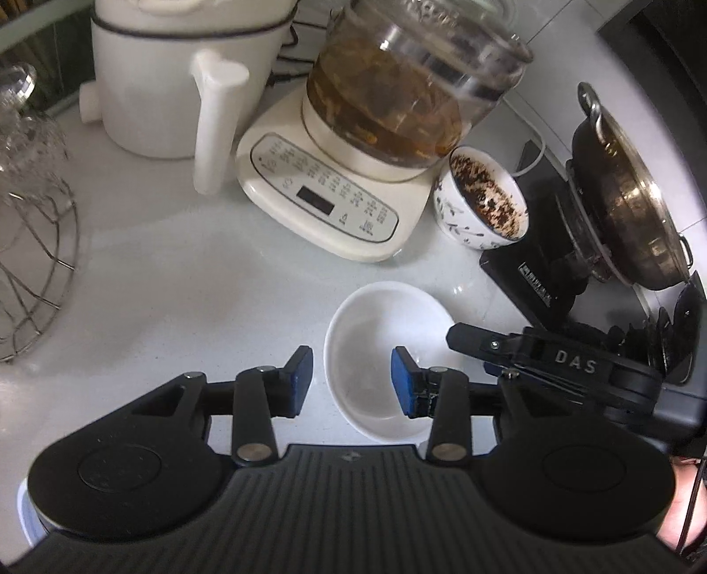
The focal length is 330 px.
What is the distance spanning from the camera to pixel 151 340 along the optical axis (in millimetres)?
200

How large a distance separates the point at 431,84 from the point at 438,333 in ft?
0.633

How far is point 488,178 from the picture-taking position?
37.9cm

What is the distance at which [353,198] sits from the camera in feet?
0.912

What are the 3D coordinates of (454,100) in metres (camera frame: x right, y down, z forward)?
(0.075, -0.133, 0.213)

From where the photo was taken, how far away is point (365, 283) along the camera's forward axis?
29.7 centimetres

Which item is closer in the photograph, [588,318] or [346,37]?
[346,37]

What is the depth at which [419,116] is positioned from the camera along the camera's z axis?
0.231m

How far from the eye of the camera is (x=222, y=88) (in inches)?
5.81

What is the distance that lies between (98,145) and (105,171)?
0.037 m

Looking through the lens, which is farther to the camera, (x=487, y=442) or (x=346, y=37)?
(x=487, y=442)

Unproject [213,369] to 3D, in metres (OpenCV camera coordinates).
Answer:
(-0.099, 0.064, 0.214)

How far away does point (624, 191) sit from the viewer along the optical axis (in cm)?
32.4

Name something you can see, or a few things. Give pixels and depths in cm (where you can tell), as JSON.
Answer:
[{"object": "patterned bowl", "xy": [481, 207]}, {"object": "white electric pot", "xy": [168, 88], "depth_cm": 17.5}, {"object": "steel wok", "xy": [627, 212], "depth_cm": 32.9}, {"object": "empty white bowl", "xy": [379, 335], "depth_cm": 28.3}]

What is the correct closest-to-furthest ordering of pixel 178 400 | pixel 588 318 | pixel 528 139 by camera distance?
pixel 178 400
pixel 588 318
pixel 528 139

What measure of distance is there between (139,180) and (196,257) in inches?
3.65

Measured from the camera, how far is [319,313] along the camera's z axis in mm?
267

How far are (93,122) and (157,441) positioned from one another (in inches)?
13.10
